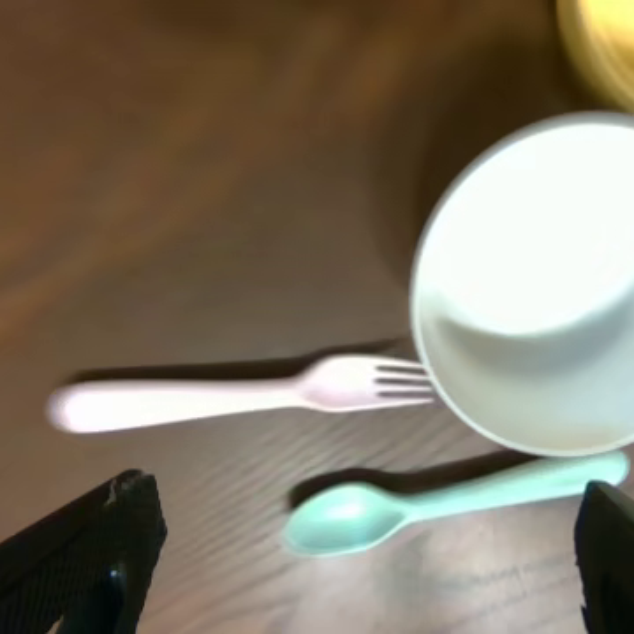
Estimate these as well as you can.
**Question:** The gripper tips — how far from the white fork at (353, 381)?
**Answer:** 15.2 centimetres.

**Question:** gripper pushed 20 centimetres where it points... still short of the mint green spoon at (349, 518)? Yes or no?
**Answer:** No.

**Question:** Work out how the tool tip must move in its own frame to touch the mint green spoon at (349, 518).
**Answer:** Left 0.6 centimetres, then down 12.1 centimetres, then forward 12.6 centimetres.

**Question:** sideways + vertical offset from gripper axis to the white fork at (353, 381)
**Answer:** Left 0.4 centimetres, then down 5.7 centimetres.

